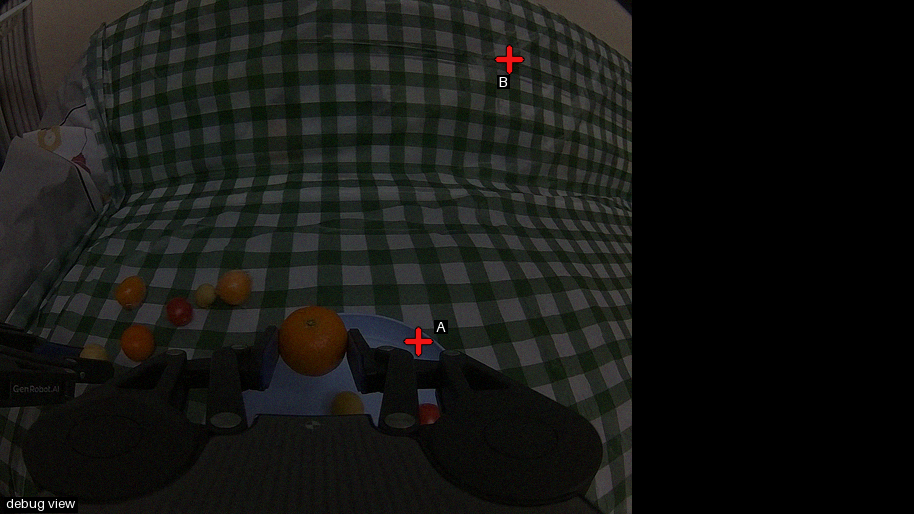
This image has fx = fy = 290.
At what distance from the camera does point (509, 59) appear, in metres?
0.367m
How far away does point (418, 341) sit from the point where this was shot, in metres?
0.251m
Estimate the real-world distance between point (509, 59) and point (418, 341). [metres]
0.554m
